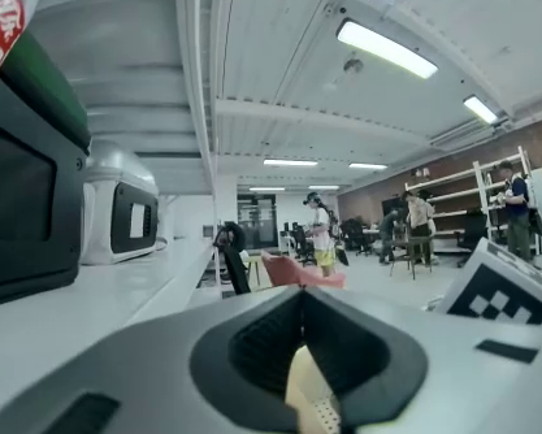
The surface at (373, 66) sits 171 centimetres from the camera.
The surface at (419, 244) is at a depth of 320 centimetres.
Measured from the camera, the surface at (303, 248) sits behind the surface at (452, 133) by 226 centimetres.
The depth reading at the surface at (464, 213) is 292 centimetres.
